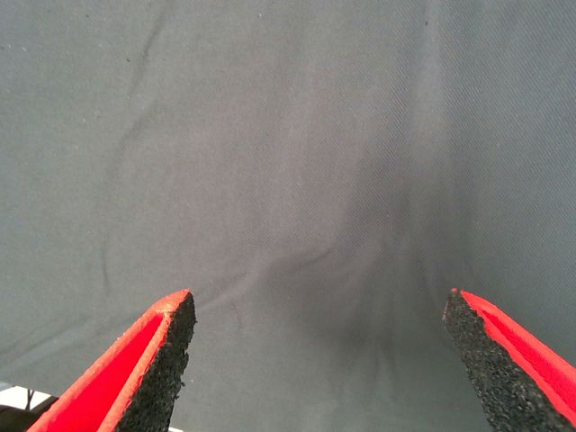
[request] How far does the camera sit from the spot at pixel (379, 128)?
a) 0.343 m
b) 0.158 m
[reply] b
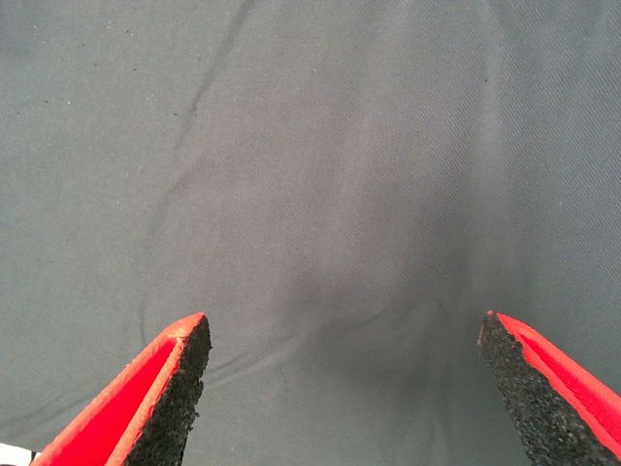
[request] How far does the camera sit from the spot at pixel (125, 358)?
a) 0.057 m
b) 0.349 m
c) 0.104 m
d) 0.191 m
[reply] d
